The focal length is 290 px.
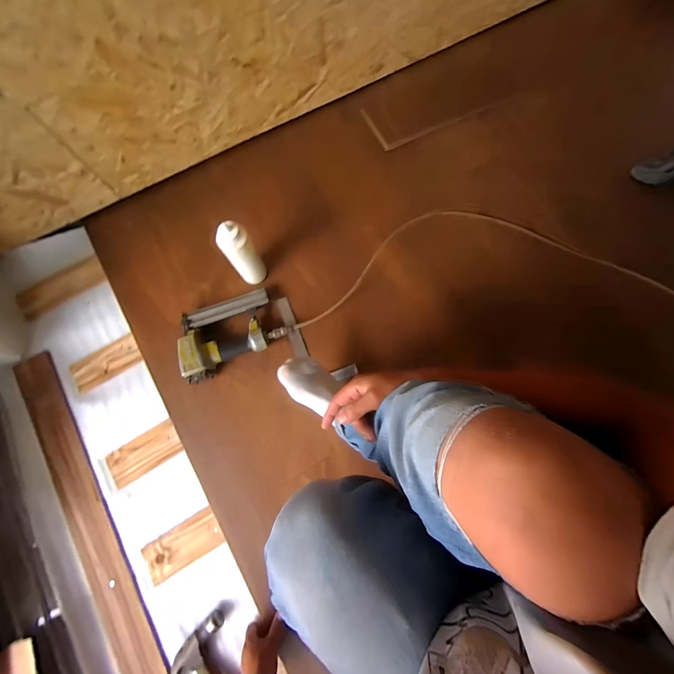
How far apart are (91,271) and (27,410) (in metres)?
0.36

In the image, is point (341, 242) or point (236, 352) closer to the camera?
point (236, 352)

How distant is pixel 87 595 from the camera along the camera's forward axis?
610 millimetres

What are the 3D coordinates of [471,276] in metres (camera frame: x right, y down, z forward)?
(0.359, -0.160, 0.760)

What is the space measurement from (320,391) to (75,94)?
2.344ft

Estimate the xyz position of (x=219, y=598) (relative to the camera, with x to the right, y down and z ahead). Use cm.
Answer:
(-24.7, 55.1, 60.0)

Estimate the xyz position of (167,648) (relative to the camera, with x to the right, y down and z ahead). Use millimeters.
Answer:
(-338, 620, 568)

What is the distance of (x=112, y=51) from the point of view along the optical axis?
0.50m

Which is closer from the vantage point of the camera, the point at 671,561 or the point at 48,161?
the point at 671,561

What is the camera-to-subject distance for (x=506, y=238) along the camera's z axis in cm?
70.4

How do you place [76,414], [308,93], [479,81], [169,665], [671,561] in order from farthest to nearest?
[479,81] → [308,93] → [76,414] → [169,665] → [671,561]

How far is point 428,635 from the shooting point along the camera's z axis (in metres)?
0.26

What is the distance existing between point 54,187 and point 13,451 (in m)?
0.59

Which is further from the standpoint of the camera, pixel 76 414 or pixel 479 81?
pixel 479 81

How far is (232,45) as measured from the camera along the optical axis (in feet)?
1.93

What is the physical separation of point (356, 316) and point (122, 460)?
660 millimetres

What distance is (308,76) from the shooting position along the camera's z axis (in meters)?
0.72

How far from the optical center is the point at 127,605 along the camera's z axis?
60.2 cm

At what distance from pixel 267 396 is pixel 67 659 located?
65.2 cm

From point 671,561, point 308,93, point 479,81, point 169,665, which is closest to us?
point 671,561

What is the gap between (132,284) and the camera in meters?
0.71

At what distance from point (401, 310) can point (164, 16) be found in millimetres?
759

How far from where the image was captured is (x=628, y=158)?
78.6 centimetres
